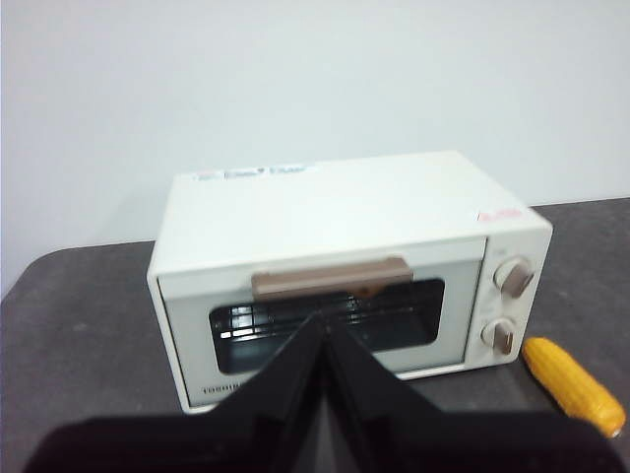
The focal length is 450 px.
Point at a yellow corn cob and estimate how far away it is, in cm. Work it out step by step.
Pixel: (583, 398)
Edge pixels: (558, 401), (586, 371)
Size in the image = sqrt((586 - 558)^2 + (401 - 371)^2) = 41 px
True size ≈ 4.4 cm
Depth = focal length * true size / size in the image = 450 * 4.4 / 41 = 48.3 cm
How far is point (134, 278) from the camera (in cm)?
69.2
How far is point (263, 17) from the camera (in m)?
0.65
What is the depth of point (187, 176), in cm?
51.9
